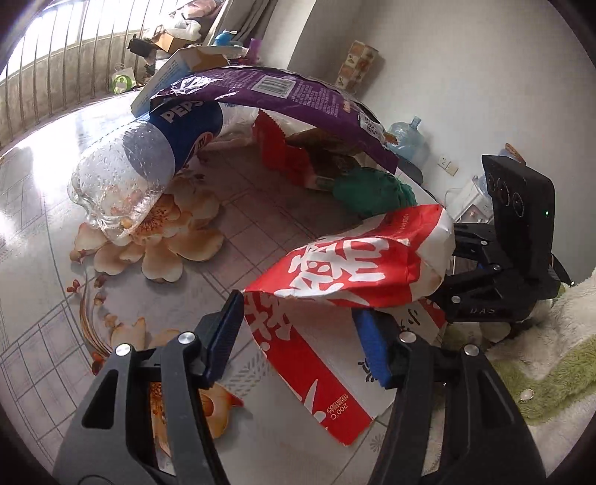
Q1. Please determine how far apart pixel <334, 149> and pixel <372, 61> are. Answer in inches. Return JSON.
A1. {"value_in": 61.6}

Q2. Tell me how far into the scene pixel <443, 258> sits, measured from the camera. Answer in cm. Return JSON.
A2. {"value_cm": 9.7}

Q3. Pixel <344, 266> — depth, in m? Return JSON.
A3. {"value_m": 0.102}

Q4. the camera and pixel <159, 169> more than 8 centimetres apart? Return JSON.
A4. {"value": true}

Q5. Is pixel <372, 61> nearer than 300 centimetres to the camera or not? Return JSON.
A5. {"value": true}

